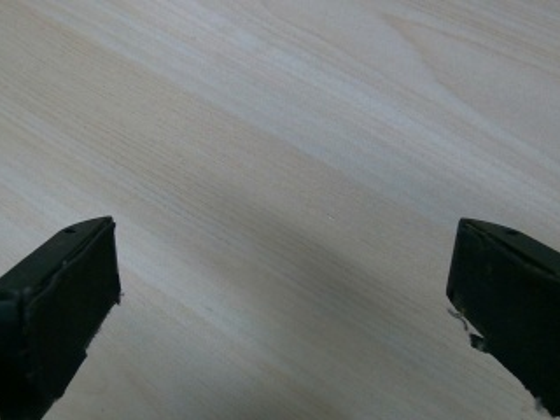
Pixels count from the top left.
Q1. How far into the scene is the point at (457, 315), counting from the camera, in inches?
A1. 6

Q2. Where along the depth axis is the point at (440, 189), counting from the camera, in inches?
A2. 6

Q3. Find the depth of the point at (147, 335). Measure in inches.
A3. 6

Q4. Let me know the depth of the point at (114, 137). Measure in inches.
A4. 7

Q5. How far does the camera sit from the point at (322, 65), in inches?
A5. 7

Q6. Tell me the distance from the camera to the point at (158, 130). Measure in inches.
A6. 7

